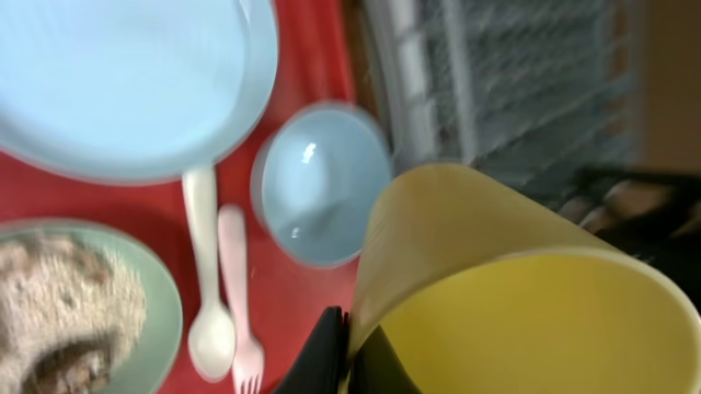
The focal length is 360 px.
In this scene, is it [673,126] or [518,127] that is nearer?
[518,127]

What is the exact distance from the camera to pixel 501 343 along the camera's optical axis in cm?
13.2

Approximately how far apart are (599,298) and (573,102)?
0.540 meters

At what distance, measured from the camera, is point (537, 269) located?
0.131 metres

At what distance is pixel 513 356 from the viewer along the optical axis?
0.419ft

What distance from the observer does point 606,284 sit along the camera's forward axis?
10.4 centimetres

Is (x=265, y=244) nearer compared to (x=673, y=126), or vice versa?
(x=265, y=244)

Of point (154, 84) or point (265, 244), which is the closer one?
point (154, 84)

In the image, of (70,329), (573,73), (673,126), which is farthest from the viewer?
(673,126)

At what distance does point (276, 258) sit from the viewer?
29.1cm

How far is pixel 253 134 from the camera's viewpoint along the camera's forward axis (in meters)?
0.266

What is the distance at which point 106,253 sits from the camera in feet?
0.703

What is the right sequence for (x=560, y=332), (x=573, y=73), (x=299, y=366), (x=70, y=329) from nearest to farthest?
(x=299, y=366) → (x=560, y=332) → (x=70, y=329) → (x=573, y=73)

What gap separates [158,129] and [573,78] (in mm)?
573

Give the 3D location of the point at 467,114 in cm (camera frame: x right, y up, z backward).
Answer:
(8.8, 6.4, -26.9)

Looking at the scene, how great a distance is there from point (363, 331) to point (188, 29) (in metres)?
0.235

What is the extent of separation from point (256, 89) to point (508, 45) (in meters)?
0.350

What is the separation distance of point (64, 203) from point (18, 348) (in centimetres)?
7.7

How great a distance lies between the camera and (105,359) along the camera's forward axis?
20.8 cm

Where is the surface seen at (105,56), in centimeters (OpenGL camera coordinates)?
(-14.2, 8.2, -20.4)

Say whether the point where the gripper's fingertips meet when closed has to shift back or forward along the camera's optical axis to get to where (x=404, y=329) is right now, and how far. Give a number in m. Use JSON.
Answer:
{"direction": "forward", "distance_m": 0.042}

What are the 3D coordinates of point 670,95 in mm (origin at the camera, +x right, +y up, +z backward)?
(520, 167, -572)

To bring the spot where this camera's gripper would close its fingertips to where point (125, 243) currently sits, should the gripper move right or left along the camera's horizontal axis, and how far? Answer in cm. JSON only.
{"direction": "left", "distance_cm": 14.0}

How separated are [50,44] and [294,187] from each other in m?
0.171

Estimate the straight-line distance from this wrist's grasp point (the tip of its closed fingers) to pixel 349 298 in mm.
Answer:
258

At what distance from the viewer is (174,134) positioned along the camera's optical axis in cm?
23.0

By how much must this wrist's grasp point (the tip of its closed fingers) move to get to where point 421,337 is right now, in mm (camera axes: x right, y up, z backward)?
(28, -20, -42)
